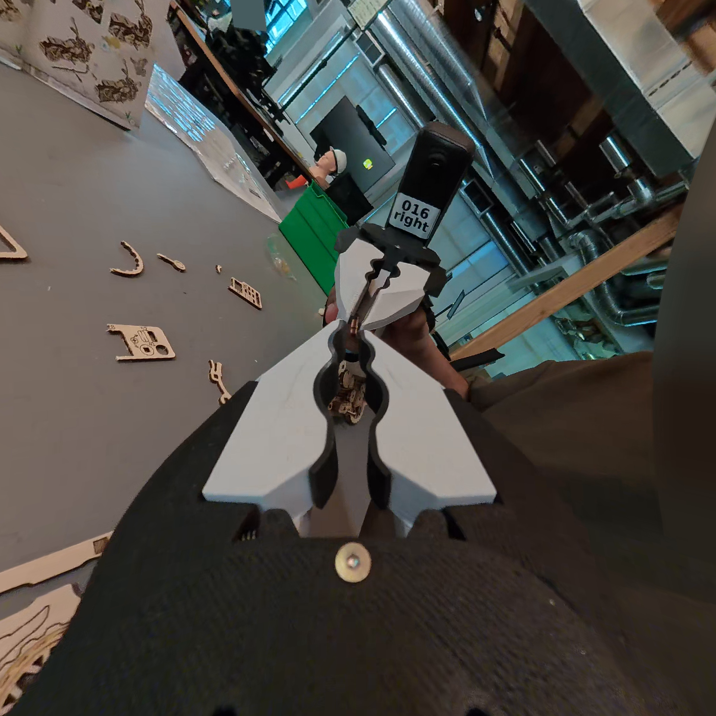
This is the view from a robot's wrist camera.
- If you measured straight from the point at [533, 243] to the point at [257, 222] with a ruler, what would you get in cm? Just the number.
= 544.7
- I want to know how far the point at [694, 46] is from the camera. Answer in cm. Just the number.
= 210.6
- Could you tell me how far apart the point at [466, 506] and the point at [417, 148] really are in cm? Just the number.
= 24.6
- Am I right that the point at [468, 66] is closer to the camera than the point at [533, 243], or not?
= yes
- Which of the point at [417, 148] and the point at [257, 222] is at the front, depth-wise?
= point at [417, 148]
